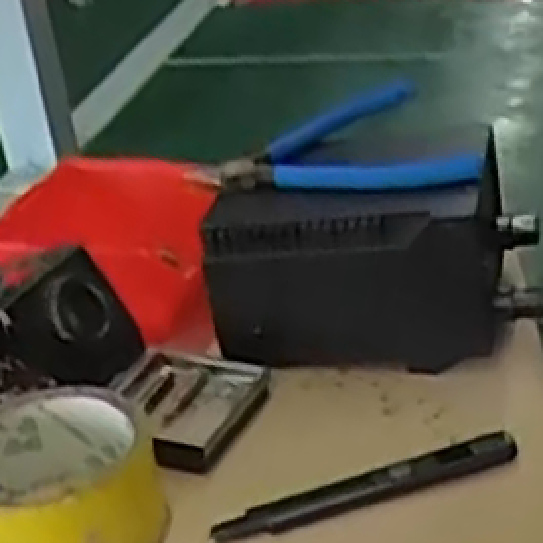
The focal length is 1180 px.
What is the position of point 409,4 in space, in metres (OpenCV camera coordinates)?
(0.130, -0.249, 1.108)

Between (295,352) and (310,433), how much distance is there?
1.86 inches

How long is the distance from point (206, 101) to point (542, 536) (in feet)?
2.11

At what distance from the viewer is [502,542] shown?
46.9 cm

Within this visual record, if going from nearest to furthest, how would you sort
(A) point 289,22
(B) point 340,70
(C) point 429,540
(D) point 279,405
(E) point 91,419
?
(C) point 429,540 → (E) point 91,419 → (D) point 279,405 → (B) point 340,70 → (A) point 289,22

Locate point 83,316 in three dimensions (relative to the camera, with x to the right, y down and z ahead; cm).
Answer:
(-8.9, 2.2, 56.6)

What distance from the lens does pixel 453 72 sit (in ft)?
3.38

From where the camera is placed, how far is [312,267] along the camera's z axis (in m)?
0.57

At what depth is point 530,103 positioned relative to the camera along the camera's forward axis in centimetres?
93.5

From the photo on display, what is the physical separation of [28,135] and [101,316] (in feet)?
1.09

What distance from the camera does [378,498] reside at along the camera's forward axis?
1.647 ft

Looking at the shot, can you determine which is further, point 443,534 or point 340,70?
point 340,70

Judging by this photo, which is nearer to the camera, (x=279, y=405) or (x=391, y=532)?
(x=391, y=532)

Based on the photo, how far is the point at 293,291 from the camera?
57.9 centimetres

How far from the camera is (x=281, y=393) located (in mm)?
586

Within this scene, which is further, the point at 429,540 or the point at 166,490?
the point at 166,490

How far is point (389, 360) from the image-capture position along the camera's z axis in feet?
1.94

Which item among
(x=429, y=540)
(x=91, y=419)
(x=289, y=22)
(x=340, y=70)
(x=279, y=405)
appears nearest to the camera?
(x=429, y=540)

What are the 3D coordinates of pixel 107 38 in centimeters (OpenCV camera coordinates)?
(-17.7, -25.3, 130.6)

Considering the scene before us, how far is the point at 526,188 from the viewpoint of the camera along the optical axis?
797 mm

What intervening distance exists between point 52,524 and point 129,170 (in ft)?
0.90

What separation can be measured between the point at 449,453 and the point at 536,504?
1.89 inches

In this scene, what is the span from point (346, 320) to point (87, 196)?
0.19 metres
